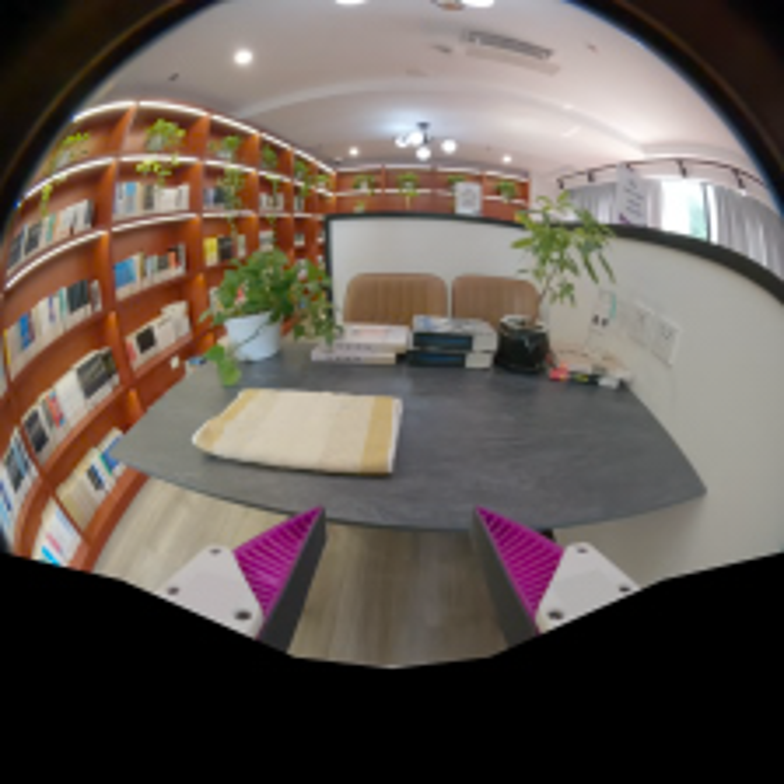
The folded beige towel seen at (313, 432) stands 24 mm high.
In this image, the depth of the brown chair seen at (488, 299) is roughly 1245 mm.
